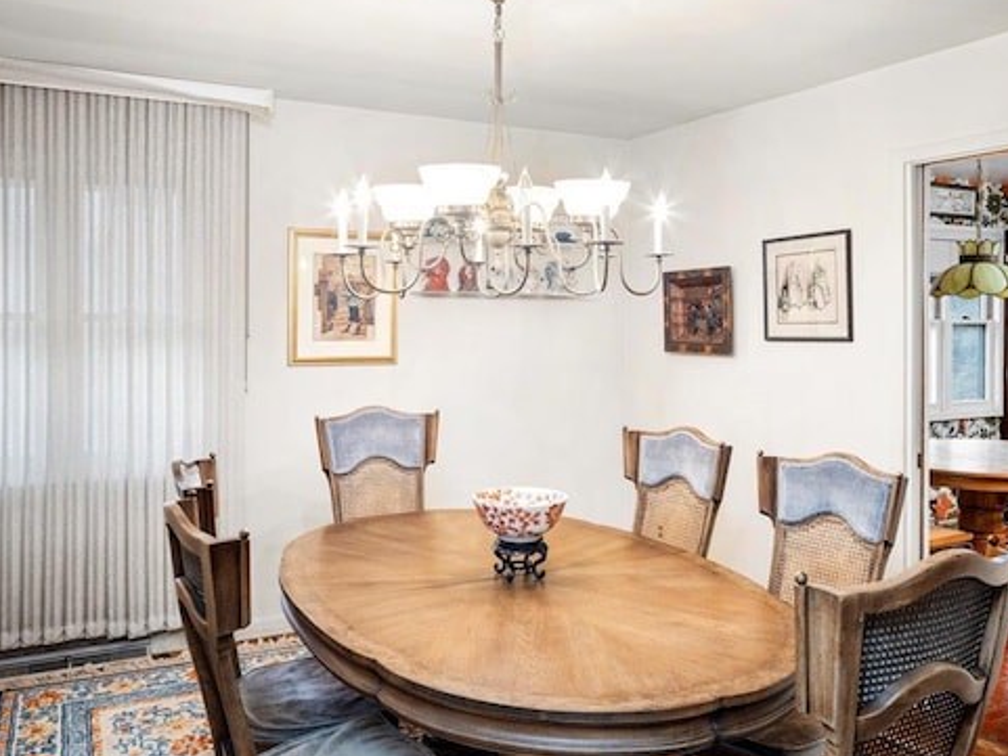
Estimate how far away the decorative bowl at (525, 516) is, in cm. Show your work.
Edge pixels: (471, 502), (567, 502)
True size ≈ 25.7 cm
Size in the image = 567 - 471 = 96 px
Focal length ≈ 910 px
Distance from the camera = focal length * true size / size in the image = 910 * 25.7 / 96 = 243.6 cm
